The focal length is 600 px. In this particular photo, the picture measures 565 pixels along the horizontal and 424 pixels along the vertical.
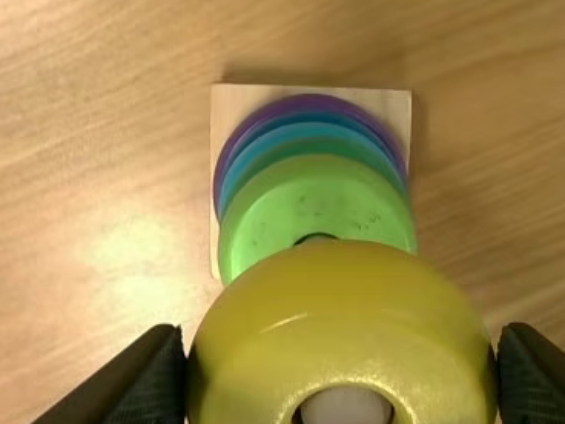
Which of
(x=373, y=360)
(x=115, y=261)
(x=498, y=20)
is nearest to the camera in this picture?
(x=373, y=360)

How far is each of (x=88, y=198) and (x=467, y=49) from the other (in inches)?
7.20

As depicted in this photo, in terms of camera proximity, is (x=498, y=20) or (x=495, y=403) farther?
(x=498, y=20)

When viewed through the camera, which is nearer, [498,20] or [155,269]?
[498,20]

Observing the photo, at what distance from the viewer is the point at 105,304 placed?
0.950ft

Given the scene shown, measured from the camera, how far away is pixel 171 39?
260 mm

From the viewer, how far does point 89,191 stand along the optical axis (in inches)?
10.89

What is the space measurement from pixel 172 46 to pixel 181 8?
17mm

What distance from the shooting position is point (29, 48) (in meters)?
0.262

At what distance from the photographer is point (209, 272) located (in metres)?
0.285

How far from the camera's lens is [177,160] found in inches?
10.74

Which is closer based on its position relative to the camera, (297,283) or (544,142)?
(297,283)

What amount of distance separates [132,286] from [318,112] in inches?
5.04

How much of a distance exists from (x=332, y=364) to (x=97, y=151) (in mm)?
210

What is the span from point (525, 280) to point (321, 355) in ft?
0.749

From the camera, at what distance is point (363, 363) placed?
8.8cm

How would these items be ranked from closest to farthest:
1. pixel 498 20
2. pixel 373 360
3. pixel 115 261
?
1. pixel 373 360
2. pixel 498 20
3. pixel 115 261

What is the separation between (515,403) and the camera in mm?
72

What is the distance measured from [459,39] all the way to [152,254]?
0.558 feet

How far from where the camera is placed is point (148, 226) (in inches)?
11.04

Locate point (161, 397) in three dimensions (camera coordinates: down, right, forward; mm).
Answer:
(22, -14, 74)

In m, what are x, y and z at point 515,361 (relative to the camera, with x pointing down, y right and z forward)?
(0.020, 0.031, 0.080)

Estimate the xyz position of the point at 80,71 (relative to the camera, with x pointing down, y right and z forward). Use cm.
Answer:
(-6.1, -8.7, 26.4)
